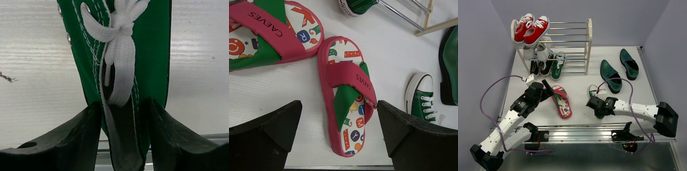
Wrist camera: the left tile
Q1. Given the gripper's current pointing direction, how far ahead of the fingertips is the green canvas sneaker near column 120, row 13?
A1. 15 millimetres.

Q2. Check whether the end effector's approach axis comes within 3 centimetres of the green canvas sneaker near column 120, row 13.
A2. No.

